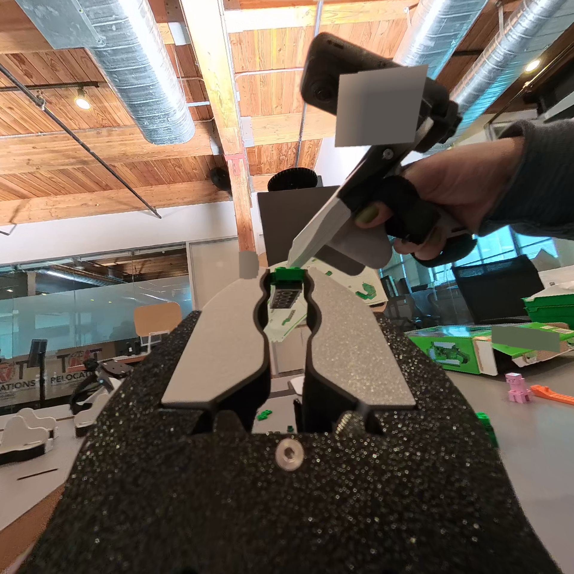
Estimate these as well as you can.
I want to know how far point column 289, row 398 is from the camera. 53.1cm
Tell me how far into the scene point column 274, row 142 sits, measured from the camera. 313.4cm
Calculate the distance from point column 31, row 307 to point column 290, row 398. 537.4cm
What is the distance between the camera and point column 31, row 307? 392.4cm
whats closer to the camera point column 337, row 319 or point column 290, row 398 Point column 337, row 319
